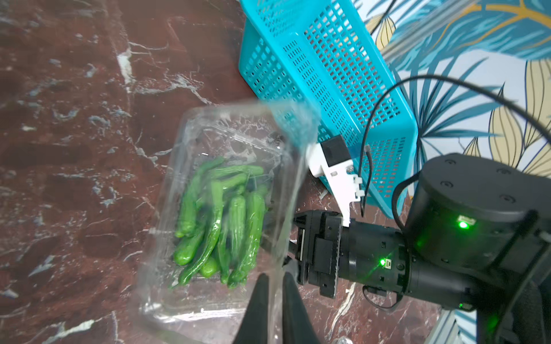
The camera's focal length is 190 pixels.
How big is the sideways gap from the hand to the teal basket at (x=310, y=55), and which way? Tell me briefly. -> 79 mm right, approximately.
tool tip to the container at (x=198, y=308), in tool frame
Answer in a sentence. -> That's 84 mm left, 135 mm down and 63 mm forward.
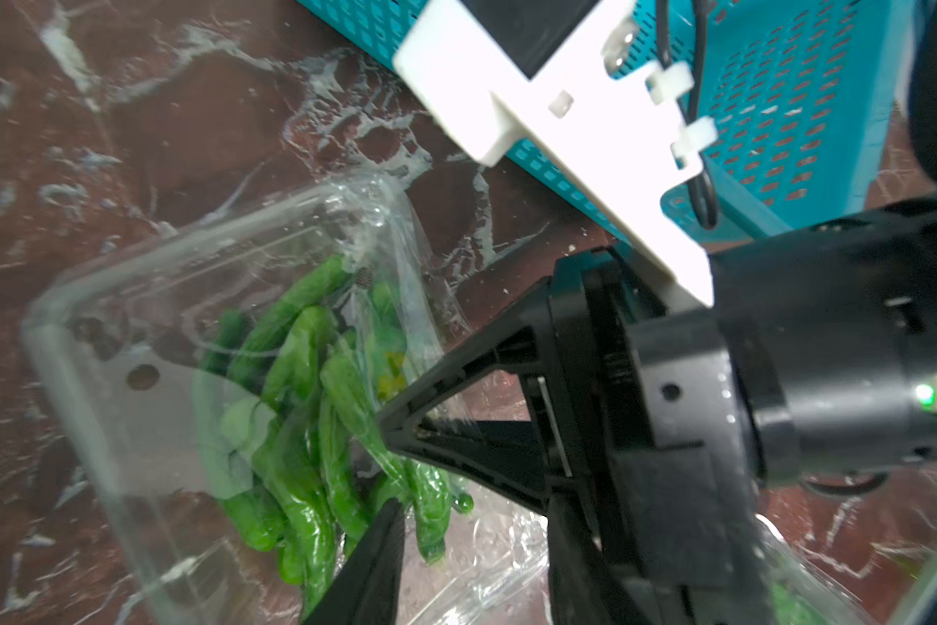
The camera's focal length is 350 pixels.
How big is the sideways gap from the hand to the teal basket at (x=803, y=59), and which way? Tell me briefly. -> 206 mm right, approximately.
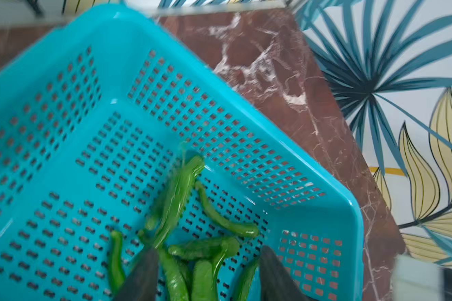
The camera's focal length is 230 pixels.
How big is the sideways gap from the hand to the teal basket at (x=43, y=165), and which way? Tell me briefly. -> 156 mm left, approximately.
